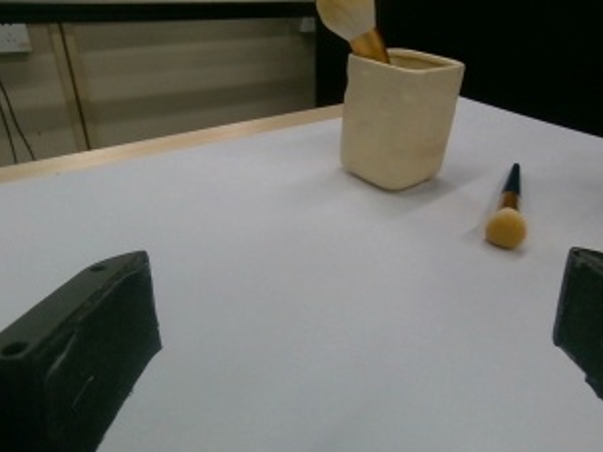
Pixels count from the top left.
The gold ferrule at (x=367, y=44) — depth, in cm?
35.7
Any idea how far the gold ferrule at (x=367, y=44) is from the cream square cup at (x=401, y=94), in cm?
5.3
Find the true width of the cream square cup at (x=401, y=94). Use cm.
9.8
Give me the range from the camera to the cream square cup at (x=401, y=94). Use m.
0.346
